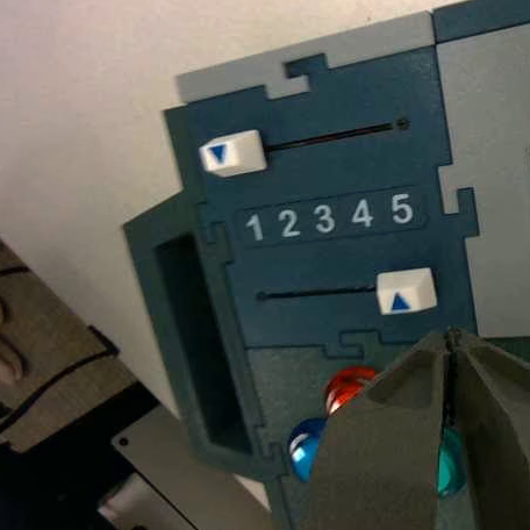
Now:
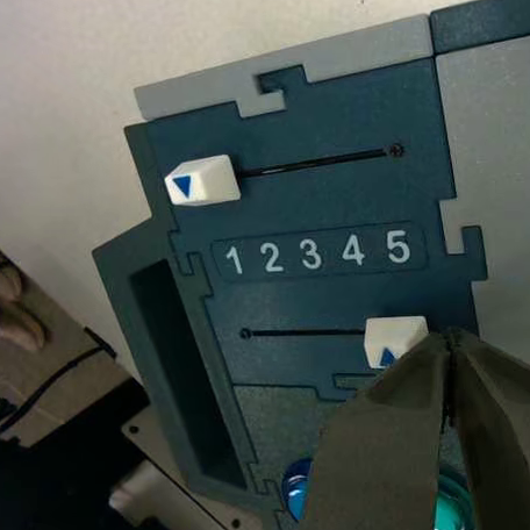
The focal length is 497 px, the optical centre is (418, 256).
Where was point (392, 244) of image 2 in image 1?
[396, 207]
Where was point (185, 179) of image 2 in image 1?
[220, 147]
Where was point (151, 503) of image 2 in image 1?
[138, 516]
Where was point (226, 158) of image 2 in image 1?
[255, 132]
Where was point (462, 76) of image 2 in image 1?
[458, 61]
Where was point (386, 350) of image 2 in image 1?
[397, 296]
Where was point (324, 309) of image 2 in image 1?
[335, 270]
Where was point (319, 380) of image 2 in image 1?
[327, 339]
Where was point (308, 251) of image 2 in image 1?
[322, 216]
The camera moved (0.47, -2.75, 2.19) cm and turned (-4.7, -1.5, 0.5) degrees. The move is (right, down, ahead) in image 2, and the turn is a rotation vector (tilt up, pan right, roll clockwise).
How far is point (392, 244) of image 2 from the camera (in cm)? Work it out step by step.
In image 1: (396, 207)
Lens distortion: small
Corrected for the turn = (396, 207) rotated by (4.7, 1.5, -0.5) degrees = (408, 166)
Disparity in y = 166 − 244 = -78 px
Pixels from centre = 166 − 256 = -90 px
Depth = (focal length × move down − pixels from centre × move ahead) / disparity = (497 × (-2.75) − (-90) × 2.19) / (-78) = (-1366.75 − (-197.1)) / (-78) = -1169.65 / (-78) = 15.0 cm
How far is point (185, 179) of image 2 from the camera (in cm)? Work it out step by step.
In image 1: (220, 147)
Lens distortion: small
Corrected for the turn = (220, 147) rotated by (4.7, 1.5, -0.5) degrees = (230, 106)
Disparity in y = 106 − 179 = -73 px
Pixels from centre = 106 − 256 = -150 px
Depth = (focal length × move down − pixels from centre × move ahead) / disparity = (497 × (-2.75) − (-150) × 2.19) / (-73) = (-1366.75 − (-328.5)) / (-73) = -1038.25 / (-73) = 14.2 cm
